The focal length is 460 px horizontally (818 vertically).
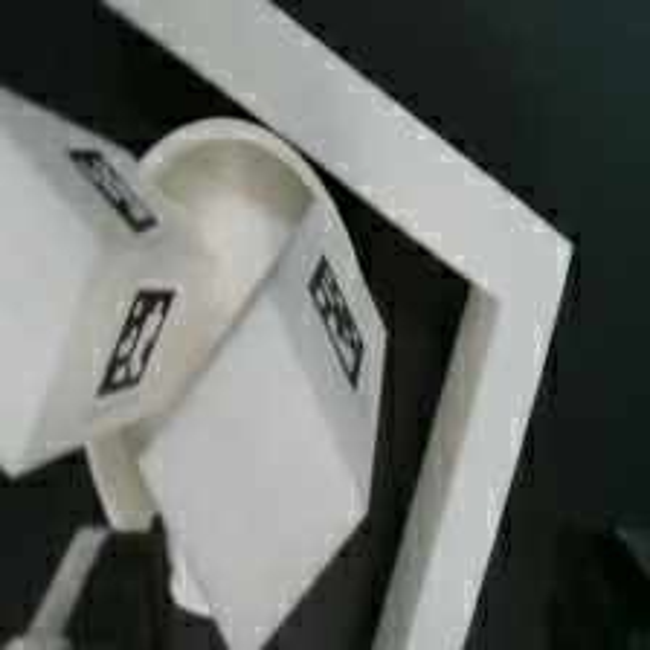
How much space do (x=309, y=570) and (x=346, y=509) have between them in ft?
0.038

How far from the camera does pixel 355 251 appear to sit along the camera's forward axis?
18.8 cm

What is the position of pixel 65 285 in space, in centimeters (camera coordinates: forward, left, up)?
(9.5, 5.4, 0.4)

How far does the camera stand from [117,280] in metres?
0.105

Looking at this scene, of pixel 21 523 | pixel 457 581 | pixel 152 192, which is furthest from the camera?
pixel 21 523

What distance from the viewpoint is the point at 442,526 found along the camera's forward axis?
0.553 ft

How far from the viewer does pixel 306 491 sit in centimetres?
9.9

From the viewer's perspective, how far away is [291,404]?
0.319ft

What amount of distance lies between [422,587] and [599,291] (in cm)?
10.4

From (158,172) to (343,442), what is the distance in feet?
0.315

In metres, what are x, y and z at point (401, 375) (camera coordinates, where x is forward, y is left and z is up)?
(0.194, -0.031, -0.013)

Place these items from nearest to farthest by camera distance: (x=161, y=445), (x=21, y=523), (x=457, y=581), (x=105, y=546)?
1. (x=105, y=546)
2. (x=161, y=445)
3. (x=457, y=581)
4. (x=21, y=523)

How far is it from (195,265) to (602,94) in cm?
16.5

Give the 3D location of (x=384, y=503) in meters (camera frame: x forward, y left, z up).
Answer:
(0.199, -0.024, -0.045)

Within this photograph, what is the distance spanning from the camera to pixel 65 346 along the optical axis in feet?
0.319

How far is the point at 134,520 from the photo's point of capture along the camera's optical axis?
6.64 inches

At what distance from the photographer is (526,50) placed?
184 mm

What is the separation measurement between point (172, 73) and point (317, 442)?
120mm

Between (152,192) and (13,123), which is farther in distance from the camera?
(152,192)

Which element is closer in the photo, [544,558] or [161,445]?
[161,445]

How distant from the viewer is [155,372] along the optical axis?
0.144m

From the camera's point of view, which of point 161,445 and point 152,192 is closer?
point 161,445

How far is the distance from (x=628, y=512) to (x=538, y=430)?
48 millimetres
